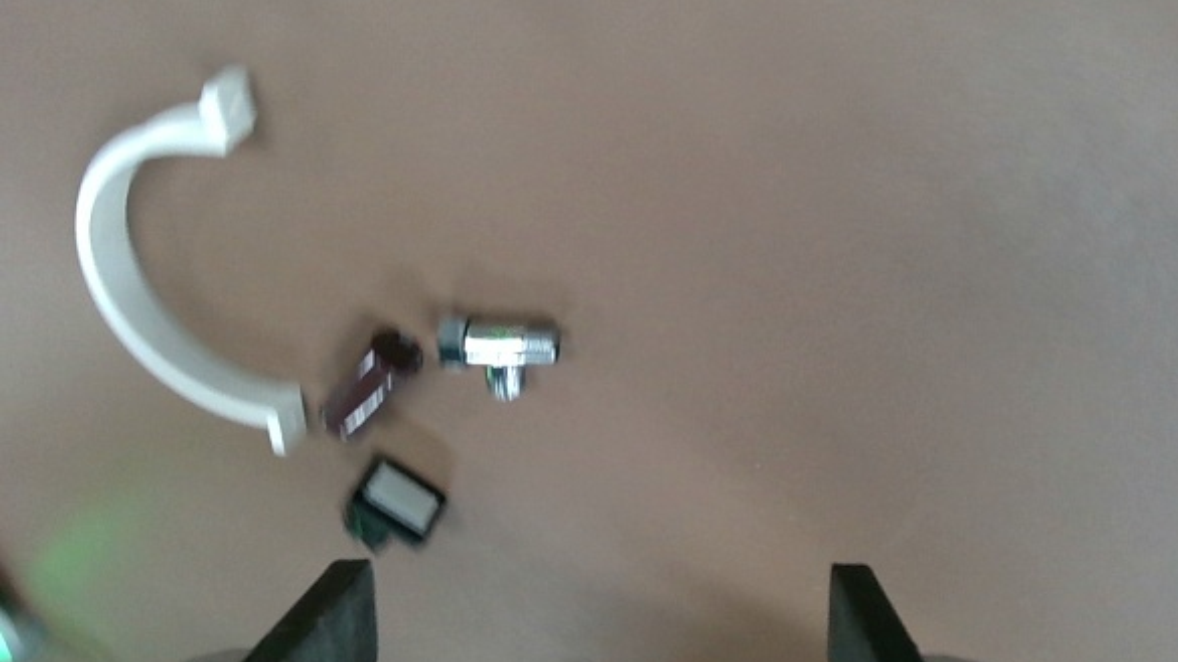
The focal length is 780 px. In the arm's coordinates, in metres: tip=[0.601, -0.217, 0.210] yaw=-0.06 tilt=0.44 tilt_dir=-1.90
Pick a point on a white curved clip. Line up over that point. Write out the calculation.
White curved clip: pixel (208, 127)
Spot straight below the gripper: (683, 220)
Error right in the image: about -0.203 m
Error up in the image: about 0.046 m
Image right, in the arm's axes = (cos(yaw), sin(yaw)) = (cos(-0.06), sin(-0.06)) = (0.998, -0.060)
Image up, in the arm's axes = (-sin(yaw), cos(yaw)) = (0.060, 0.998)
Move = error right * image right + error up * image up = -0.203 * (0.998, -0.060) + 0.046 * (0.060, 0.998) = (-0.200, 0.058) m
New position = tip + move = (0.601, -0.217) + (-0.200, 0.058) = (0.401, -0.159) m
Length of the move = sqrt((-0.200)^2 + 0.058^2) = 0.208 m
Lined up already (within 0.02 m)? 0.208 >= 0.02, so no
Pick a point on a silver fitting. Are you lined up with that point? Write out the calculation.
Silver fitting: pixel (504, 349)
Spot straight below the gripper: (683, 220)
Error right in the image: about -0.084 m
Error up in the image: about -0.062 m
Image right, in the arm's axes = (cos(yaw), sin(yaw)) = (cos(-0.06), sin(-0.06)) = (0.998, -0.060)
Image up, in the arm's axes = (-sin(yaw), cos(yaw)) = (0.060, 0.998)
Move = error right * image right + error up * image up = -0.084 * (0.998, -0.060) + (-0.062) * (0.060, 0.998) = (-0.088, -0.057) m
New position = tip + move = (0.601, -0.217) + (-0.088, -0.057) = (0.513, -0.274) m
Length of the move = sqrt((-0.088)^2 + (-0.057)^2) = 0.105 m
Lined up (within 0.02 m)? 0.105 >= 0.02, so no
